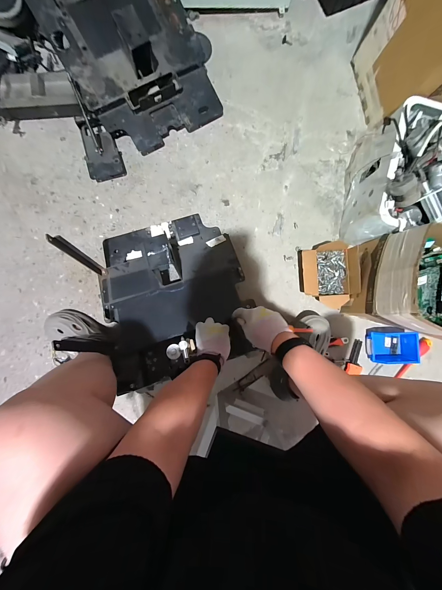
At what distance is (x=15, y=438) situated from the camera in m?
0.242

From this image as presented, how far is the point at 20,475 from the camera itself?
0.238 meters

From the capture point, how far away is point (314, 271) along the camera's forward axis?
0.782 m

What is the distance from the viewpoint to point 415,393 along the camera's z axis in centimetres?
37.5

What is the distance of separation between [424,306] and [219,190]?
726 millimetres

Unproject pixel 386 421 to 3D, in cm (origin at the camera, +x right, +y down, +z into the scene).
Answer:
(21.3, 16.3, 29.5)

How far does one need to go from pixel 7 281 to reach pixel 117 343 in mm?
491

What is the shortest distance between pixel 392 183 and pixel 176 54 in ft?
2.572

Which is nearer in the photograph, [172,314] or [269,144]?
[172,314]

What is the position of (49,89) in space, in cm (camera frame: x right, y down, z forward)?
(-57.7, -68.9, 76.0)

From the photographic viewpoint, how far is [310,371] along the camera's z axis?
0.382 meters

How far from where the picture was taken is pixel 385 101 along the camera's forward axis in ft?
2.530

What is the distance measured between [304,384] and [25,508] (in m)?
0.381

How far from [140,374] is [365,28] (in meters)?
1.466

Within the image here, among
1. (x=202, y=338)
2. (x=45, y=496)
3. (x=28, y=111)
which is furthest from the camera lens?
(x=28, y=111)

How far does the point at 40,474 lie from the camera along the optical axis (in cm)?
24.3

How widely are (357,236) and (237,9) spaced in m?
0.926

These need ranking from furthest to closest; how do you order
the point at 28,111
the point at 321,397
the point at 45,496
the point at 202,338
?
the point at 28,111
the point at 202,338
the point at 321,397
the point at 45,496

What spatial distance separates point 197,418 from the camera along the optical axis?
14.79 inches

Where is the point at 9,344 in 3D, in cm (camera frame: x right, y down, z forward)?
(-70.6, 16.5, 75.7)

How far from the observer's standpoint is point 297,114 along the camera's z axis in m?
0.845

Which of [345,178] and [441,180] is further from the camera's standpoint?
[345,178]
